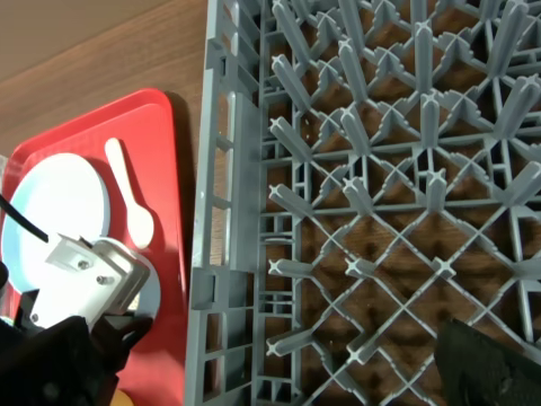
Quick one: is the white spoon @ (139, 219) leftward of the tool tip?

yep

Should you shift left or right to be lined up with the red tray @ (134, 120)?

left

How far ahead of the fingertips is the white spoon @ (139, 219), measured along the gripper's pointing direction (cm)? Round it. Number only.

29

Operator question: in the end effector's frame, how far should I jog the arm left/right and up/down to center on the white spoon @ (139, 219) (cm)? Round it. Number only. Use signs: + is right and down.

[-14, 12]

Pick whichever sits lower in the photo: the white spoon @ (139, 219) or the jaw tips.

the jaw tips

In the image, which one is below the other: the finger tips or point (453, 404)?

point (453, 404)

